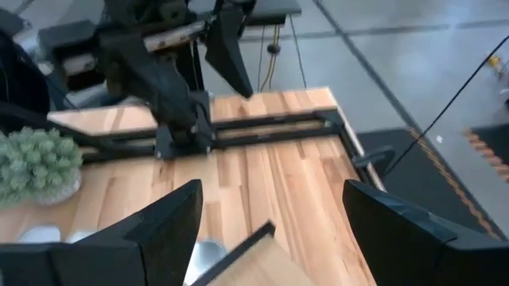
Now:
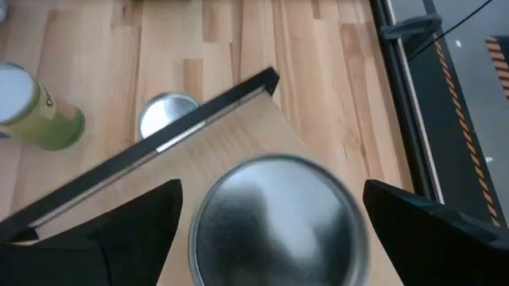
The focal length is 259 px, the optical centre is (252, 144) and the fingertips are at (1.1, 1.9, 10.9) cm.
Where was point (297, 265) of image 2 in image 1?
out of view
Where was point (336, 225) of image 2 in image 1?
out of view
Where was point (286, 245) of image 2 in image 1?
out of view
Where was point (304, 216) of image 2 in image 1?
out of view
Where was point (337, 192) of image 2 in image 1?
out of view
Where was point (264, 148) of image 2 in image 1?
[274, 282]
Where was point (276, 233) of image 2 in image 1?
out of view
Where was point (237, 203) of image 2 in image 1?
out of view
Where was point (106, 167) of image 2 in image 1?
out of view
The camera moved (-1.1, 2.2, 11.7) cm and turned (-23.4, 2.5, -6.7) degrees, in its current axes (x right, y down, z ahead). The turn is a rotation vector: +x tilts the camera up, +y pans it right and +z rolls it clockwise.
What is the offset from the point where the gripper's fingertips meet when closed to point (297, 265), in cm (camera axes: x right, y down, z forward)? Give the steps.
Same point in image 1: out of view, so can't triangulate
Depth by eye ~ 9.5 cm
Right of the camera = (x - centre x) * depth / focal length = (297 - 252) * 9.5 / 259 = 1.7 cm
Down from the camera = (y - centre y) * depth / focal length = (265 - 144) * 9.5 / 259 = 4.4 cm
From the fingertips = (right, down, depth) - fingertips = (1.7, 4.4, 9.5) - (1.1, 1.9, 10.9) = (0.6, 2.5, -1.4) cm
If I closed now, would that point be between the fingertips? no
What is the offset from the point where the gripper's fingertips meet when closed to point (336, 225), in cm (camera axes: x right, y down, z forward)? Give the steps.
Same point in image 1: out of view, so can't triangulate
Depth by eye ~ 10.1 cm
Right of the camera = (x - centre x) * depth / focal length = (336 - 252) * 10.1 / 259 = 3.3 cm
Down from the camera = (y - centre y) * depth / focal length = (225 - 144) * 10.1 / 259 = 3.2 cm
From the fingertips = (right, down, depth) - fingertips = (3.3, 3.2, 10.1) - (1.1, 1.9, 10.9) = (2.2, 1.3, -0.8) cm
If I closed now, would that point be between the fingertips? maybe
